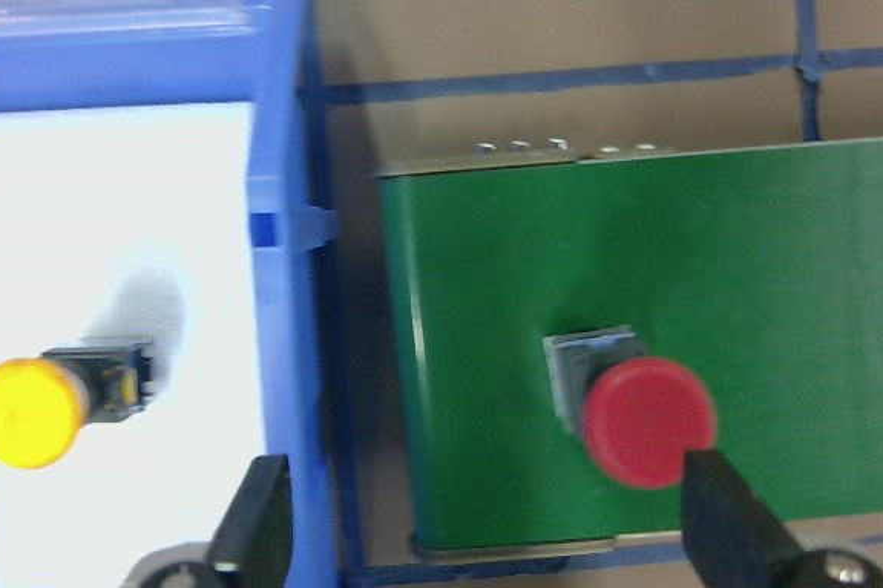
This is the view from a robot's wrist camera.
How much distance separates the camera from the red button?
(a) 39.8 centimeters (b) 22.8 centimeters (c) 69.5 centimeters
b

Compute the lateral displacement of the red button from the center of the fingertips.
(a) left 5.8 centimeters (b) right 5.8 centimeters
b

